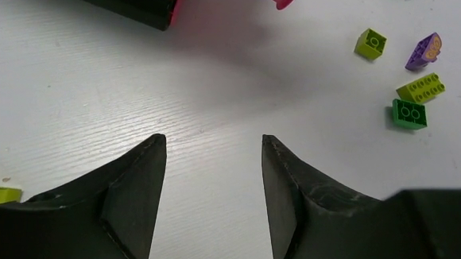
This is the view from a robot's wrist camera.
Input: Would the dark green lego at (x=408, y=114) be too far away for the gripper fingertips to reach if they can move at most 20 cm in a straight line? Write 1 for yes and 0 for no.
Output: 1
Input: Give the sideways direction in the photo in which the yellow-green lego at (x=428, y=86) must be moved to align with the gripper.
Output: Left.
